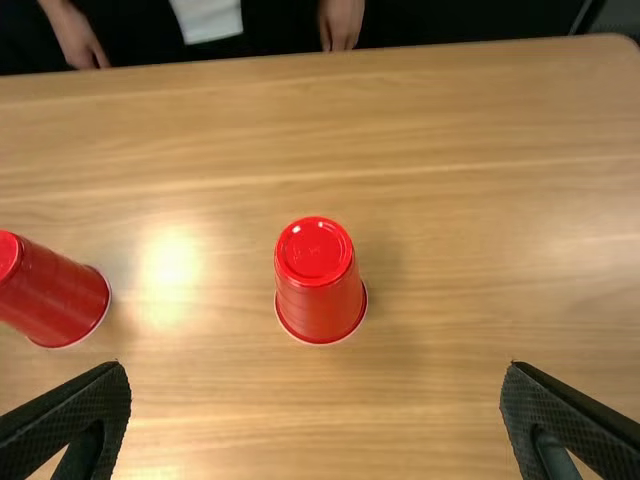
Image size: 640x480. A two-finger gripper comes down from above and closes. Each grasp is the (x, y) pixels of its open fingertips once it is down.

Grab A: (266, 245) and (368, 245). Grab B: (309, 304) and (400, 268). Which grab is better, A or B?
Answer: A

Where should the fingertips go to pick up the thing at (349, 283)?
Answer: [[267, 283], [366, 271]]

